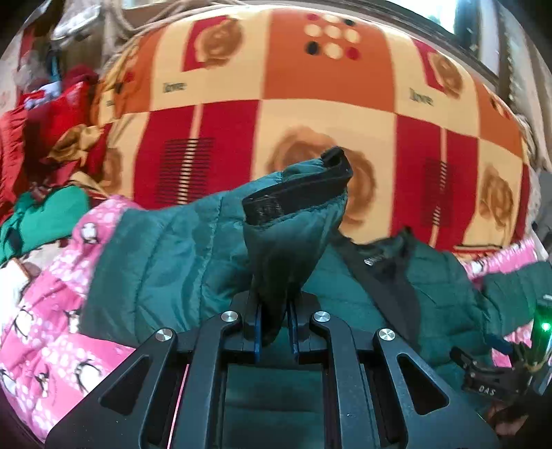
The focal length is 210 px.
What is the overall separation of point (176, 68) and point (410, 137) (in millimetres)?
508

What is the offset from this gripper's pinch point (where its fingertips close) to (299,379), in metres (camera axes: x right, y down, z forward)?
(0.027, 0.117, 0.042)

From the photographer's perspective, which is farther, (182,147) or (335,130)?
(182,147)

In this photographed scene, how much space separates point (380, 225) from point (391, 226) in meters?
0.03

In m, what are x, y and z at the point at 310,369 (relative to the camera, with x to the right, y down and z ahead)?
(0.038, 0.146, 0.181)

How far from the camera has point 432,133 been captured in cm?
31.7

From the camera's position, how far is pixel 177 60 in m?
0.33

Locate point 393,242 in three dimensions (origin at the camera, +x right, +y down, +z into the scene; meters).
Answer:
(0.219, 0.029, 0.344)

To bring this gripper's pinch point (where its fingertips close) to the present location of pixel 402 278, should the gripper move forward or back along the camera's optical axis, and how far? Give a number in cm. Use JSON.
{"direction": "forward", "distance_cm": 16.2}

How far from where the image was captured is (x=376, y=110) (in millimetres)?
322

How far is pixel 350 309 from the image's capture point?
0.25 m

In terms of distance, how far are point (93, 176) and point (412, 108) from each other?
713mm

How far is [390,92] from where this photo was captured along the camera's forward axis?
30.7 cm

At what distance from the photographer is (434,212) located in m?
0.35

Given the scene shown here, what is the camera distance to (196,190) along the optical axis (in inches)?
15.00

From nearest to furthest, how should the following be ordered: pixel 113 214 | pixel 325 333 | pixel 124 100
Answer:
pixel 325 333 < pixel 113 214 < pixel 124 100

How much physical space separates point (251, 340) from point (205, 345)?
0.057 feet

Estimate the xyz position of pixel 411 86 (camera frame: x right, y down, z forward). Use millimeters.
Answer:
(281, -286, 295)

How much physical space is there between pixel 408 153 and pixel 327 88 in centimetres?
19.7

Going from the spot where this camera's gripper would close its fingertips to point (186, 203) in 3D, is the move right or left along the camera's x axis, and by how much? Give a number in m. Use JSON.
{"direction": "left", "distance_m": 0.168}

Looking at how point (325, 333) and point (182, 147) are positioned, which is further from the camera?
point (182, 147)

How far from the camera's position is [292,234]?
71 mm

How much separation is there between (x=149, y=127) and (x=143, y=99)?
8.0 cm

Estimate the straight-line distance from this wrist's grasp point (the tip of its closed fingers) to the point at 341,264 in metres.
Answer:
0.21

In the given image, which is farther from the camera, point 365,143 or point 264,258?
point 365,143

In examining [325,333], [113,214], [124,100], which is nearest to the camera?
[325,333]

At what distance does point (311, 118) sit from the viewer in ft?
1.12
